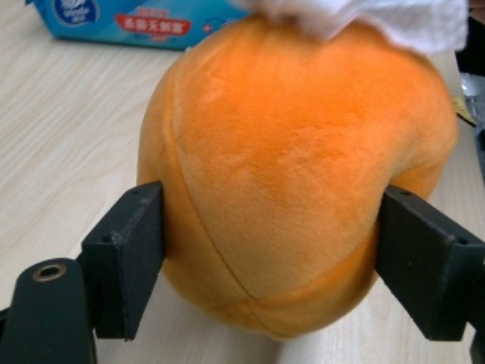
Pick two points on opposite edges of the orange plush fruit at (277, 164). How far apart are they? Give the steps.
True span ≈ 9.1 cm
Edge pixels: (190, 300), (366, 28)
Span in pixels = √((366 - 190)² + (300 - 28)²) = 324 px
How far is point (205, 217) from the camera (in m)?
0.079
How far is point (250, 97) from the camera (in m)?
0.077
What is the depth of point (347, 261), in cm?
8.0
